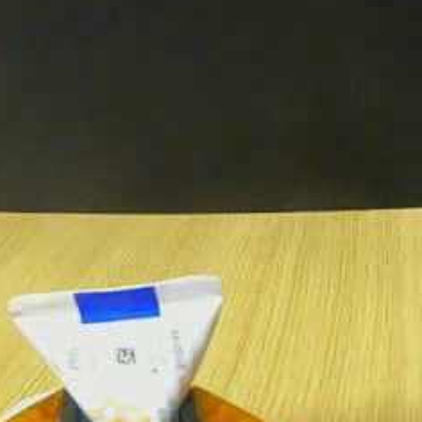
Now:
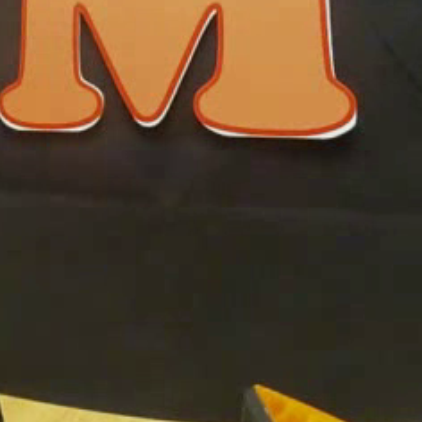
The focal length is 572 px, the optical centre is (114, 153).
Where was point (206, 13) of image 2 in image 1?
out of view
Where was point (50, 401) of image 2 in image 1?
[257, 209]
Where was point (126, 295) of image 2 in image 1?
[373, 2]
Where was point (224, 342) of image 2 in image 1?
out of view
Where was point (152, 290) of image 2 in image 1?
out of view
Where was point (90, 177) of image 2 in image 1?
out of view
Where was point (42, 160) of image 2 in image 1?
out of view
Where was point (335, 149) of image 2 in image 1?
out of view
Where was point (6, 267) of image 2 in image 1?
out of view
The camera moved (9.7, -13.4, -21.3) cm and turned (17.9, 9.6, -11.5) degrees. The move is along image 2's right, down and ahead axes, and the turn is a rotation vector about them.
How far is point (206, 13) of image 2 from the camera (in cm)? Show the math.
Same point in image 1: out of view, so can't triangulate
Estimated depth ≈ 48.8 cm
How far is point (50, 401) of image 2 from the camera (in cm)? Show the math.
Same point in image 1: (257, 209)
Lens distortion: too large to triangulate
Estimated depth ≈ 60.4 cm
